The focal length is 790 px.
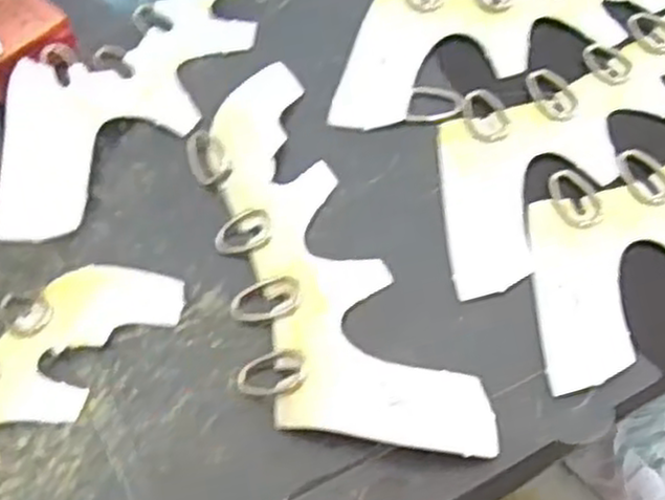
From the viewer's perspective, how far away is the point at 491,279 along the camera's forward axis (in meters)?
0.359

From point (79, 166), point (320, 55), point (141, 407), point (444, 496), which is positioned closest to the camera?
point (444, 496)

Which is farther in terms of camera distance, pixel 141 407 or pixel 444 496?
pixel 141 407

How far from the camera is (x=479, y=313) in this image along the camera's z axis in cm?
35.4

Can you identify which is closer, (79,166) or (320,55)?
(79,166)

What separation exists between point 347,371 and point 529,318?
0.286 feet

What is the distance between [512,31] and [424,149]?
87 millimetres

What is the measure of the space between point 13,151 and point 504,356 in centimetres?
23.8

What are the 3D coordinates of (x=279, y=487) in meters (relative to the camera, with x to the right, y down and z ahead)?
(-0.022, 0.099, 0.324)

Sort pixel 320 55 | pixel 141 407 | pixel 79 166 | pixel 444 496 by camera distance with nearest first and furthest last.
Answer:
pixel 444 496 → pixel 141 407 → pixel 79 166 → pixel 320 55

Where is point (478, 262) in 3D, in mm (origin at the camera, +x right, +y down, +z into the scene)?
(68, 6, 364)

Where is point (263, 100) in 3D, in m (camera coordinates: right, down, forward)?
(-0.034, -0.074, 0.402)

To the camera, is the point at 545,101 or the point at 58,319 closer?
the point at 58,319

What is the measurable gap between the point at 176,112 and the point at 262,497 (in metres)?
0.199

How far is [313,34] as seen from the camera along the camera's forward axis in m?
0.430

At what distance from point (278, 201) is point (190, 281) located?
0.056 meters

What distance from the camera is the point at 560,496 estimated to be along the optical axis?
0.977 meters

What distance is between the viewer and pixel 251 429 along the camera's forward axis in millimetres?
336

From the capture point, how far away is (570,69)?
0.408 m

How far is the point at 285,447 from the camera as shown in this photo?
1.088 feet

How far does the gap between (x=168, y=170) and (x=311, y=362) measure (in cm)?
12.9

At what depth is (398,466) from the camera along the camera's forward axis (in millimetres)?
323

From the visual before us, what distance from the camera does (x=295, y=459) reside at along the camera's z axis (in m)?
0.329
